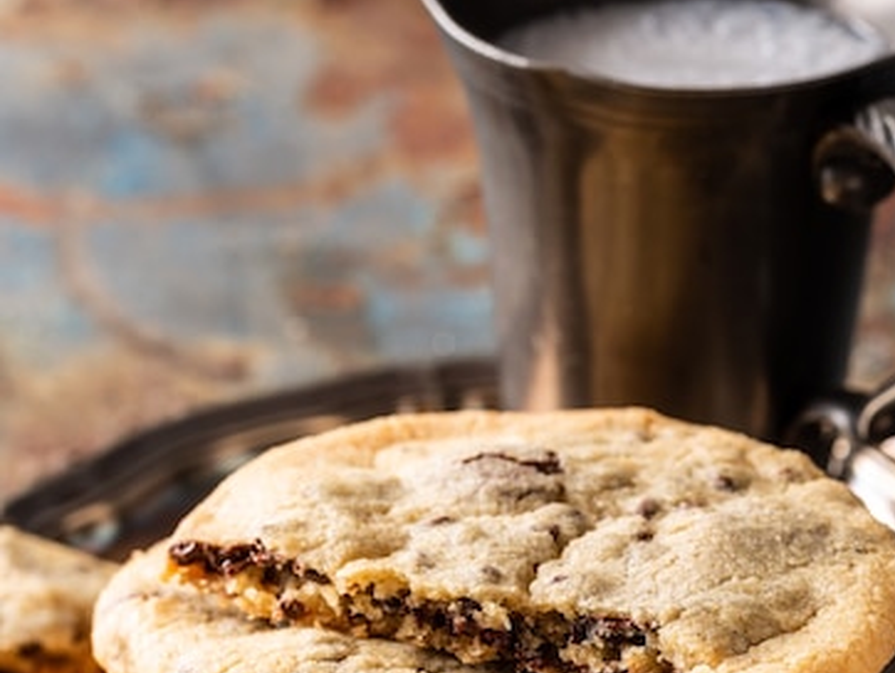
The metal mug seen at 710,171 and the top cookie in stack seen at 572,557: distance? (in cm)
9.3 centimeters

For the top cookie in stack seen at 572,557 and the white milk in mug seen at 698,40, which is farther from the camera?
The white milk in mug

